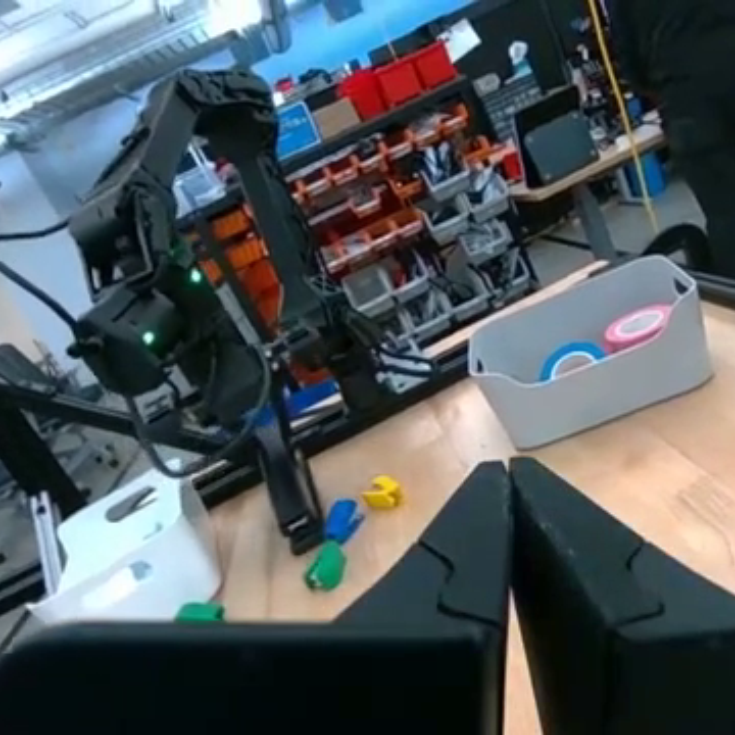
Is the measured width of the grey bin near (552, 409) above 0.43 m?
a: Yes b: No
b
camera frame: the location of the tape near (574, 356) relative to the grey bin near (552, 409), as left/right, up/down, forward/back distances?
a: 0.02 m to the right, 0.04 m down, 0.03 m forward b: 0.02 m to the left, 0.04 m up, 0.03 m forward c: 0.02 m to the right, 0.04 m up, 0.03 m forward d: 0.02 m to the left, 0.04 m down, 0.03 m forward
c
